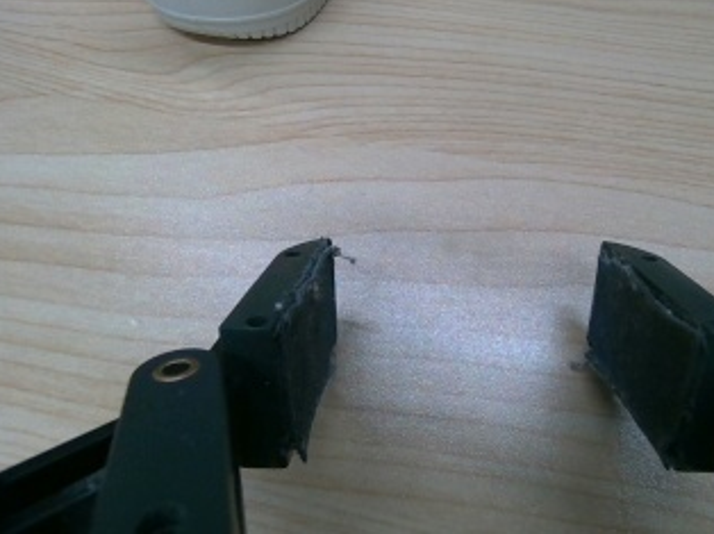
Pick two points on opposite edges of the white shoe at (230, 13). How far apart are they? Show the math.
Real size: about 4.8 cm
Edges: (158, 13), (317, 13)
Apparent size = 317 - 158 = 159 px
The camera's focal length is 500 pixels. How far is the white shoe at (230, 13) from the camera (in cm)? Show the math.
Distance = focal length * real size / apparent size = 500 * 4.8 / 159 = 15.1 cm
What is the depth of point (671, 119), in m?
0.141
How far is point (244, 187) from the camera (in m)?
0.128
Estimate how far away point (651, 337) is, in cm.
7.4
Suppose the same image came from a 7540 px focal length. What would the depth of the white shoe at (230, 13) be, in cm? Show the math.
Distance = focal length * real size / apparent size = 7540 * 4.8 / 159 = 227.6 cm
